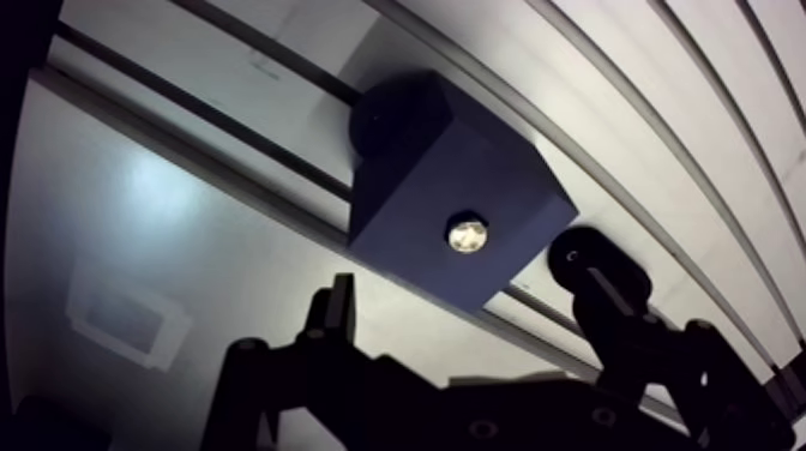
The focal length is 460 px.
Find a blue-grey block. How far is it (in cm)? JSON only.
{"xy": [449, 164], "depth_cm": 17.8}
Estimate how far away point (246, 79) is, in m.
0.224
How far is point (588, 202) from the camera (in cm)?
27.0
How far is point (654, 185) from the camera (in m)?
0.263
